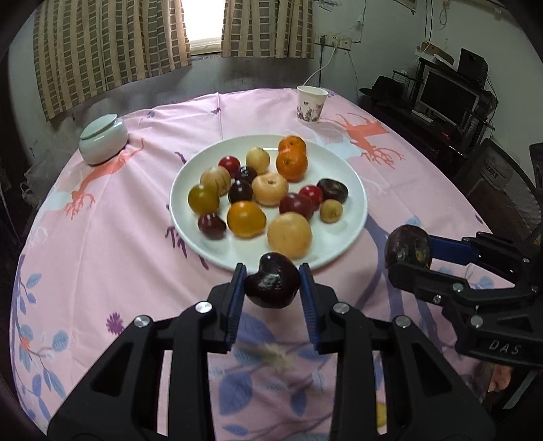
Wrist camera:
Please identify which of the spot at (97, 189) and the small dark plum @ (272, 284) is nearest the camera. The small dark plum @ (272, 284) is closest.
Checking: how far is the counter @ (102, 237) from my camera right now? It's roughly 23 centimetres from the lens.
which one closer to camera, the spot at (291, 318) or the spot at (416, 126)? That's the spot at (291, 318).
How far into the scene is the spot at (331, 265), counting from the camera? About 22 centimetres from the camera.
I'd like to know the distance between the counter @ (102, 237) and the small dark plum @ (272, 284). Just about 27 centimetres.
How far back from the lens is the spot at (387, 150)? Approximately 38 centimetres.
